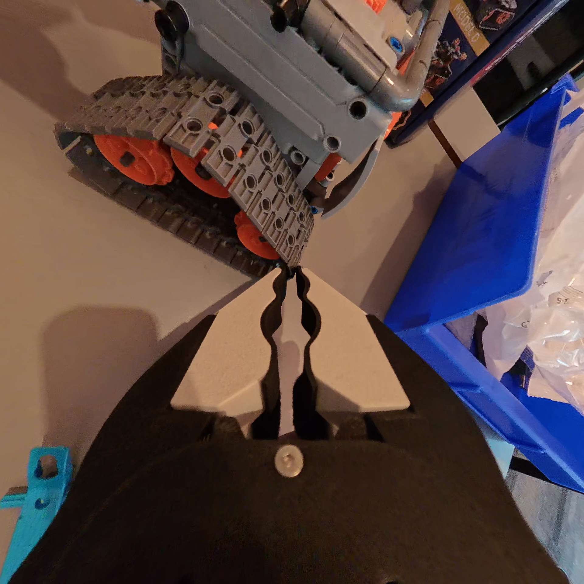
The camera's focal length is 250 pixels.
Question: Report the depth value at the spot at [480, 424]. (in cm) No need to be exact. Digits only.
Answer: 23

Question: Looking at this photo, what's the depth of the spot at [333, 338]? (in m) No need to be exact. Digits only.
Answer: 0.08

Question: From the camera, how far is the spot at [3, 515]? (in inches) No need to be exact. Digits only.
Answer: 4

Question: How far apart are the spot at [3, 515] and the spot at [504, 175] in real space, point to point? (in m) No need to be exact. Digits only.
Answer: 0.35

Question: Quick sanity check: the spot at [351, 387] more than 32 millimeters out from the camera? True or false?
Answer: True.

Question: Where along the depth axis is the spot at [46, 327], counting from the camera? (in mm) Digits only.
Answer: 119

